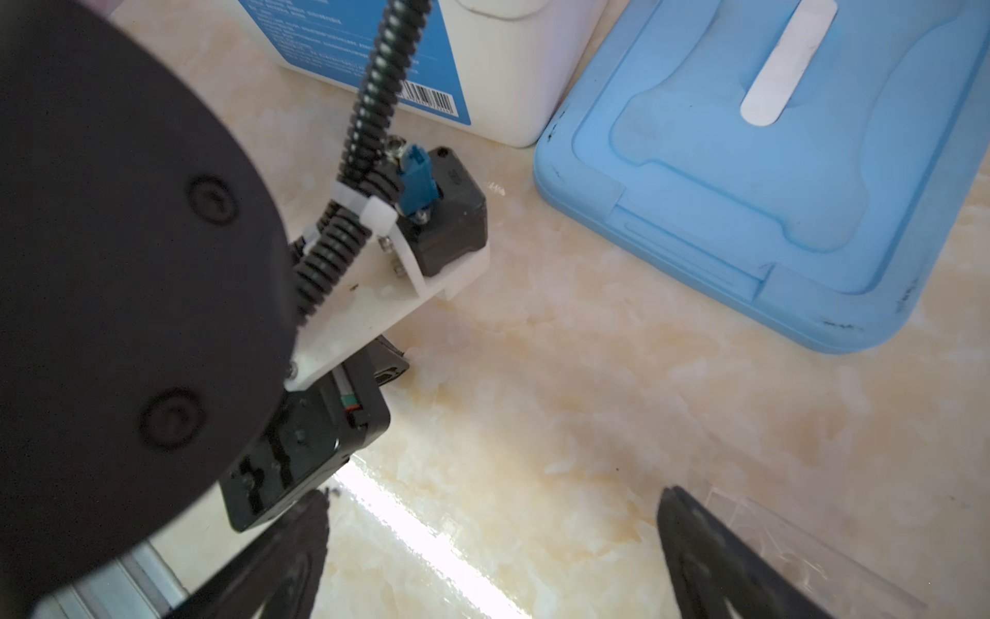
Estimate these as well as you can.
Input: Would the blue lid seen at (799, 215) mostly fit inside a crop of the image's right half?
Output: yes
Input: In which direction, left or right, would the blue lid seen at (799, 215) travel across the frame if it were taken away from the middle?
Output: right
